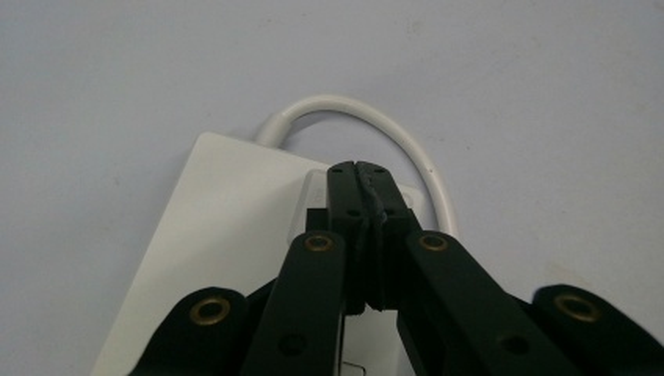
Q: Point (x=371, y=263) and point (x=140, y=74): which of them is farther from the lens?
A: point (x=140, y=74)
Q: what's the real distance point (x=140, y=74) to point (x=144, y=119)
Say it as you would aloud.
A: twenty-five millimetres
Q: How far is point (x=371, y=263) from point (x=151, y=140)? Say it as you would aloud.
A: one hundred seventeen millimetres
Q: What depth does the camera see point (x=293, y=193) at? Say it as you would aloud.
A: one hundred nineteen millimetres
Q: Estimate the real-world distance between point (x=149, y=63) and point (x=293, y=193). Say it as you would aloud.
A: one hundred four millimetres
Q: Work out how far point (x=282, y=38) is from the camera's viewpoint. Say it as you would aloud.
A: one hundred seventy-two millimetres
